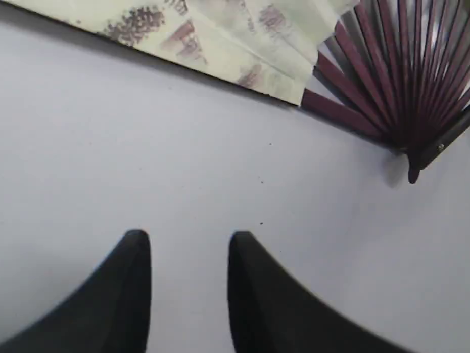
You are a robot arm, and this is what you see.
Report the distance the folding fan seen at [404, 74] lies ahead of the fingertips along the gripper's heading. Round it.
17 cm
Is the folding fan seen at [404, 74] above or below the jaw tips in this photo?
above
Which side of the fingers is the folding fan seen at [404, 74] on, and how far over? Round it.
right: 13 cm
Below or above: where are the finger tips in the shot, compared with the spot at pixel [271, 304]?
above
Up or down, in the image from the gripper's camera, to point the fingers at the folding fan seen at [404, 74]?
up
